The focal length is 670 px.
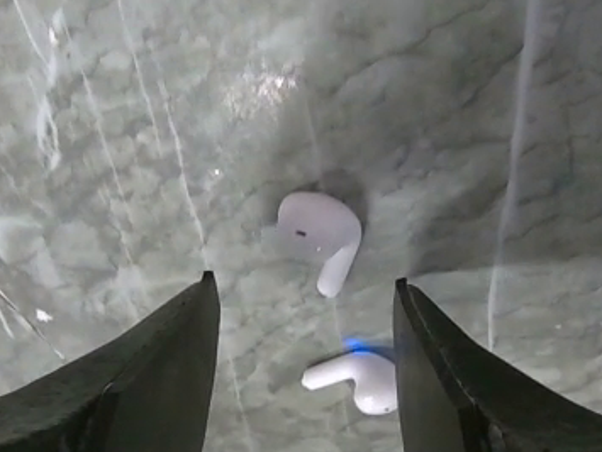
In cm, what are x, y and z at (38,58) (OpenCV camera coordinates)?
(-5.9, -3.7, 15.0)

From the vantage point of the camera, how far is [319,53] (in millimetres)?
128

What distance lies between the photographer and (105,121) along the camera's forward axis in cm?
15.6

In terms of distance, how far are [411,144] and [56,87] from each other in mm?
82

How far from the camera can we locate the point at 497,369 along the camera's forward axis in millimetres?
92

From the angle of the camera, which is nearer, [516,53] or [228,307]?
[516,53]

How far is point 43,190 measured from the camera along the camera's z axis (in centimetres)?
17.8

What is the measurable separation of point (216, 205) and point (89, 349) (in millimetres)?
90

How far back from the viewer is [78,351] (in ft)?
0.739

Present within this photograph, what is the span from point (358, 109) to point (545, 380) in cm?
8.8

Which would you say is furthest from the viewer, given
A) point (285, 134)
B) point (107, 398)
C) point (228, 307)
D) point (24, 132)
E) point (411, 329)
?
point (228, 307)

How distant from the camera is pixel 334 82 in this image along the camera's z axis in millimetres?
132

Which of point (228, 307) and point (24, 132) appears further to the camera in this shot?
point (228, 307)

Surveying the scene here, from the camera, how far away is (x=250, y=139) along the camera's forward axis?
147 mm

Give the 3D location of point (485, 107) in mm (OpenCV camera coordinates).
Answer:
(35, -23, 125)

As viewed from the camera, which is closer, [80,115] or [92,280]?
[80,115]

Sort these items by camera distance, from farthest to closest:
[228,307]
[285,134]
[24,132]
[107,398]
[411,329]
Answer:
[228,307], [24,132], [285,134], [411,329], [107,398]

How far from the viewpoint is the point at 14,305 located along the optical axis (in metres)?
0.219

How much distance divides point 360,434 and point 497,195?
0.103m

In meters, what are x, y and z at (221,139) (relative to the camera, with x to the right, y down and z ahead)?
(-0.018, -0.019, 0.149)

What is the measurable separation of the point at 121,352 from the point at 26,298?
128mm

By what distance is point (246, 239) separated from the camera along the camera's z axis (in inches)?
6.59

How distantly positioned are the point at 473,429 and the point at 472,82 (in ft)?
0.238
